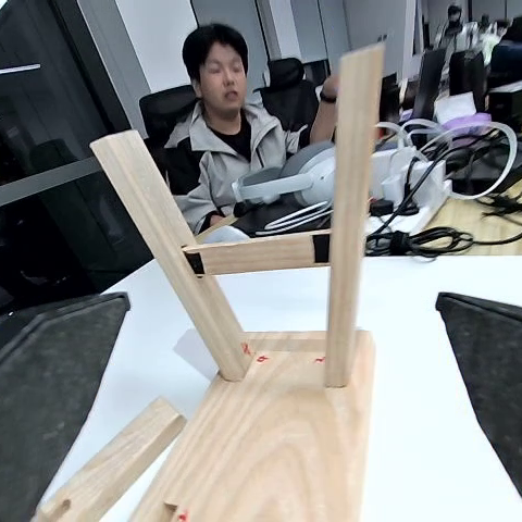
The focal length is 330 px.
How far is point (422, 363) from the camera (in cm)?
28.3
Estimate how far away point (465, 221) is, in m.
0.509
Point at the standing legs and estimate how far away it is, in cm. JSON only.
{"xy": [346, 218], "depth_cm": 19.6}
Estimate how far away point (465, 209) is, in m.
0.546
